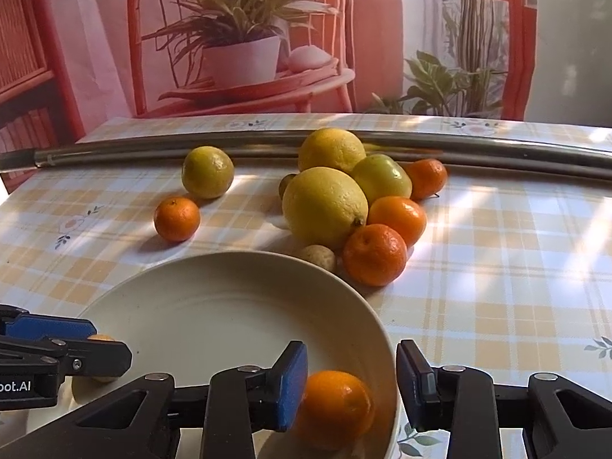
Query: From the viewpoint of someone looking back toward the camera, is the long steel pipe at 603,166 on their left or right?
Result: left
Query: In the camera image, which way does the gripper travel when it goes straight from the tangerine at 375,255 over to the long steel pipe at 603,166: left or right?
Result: right
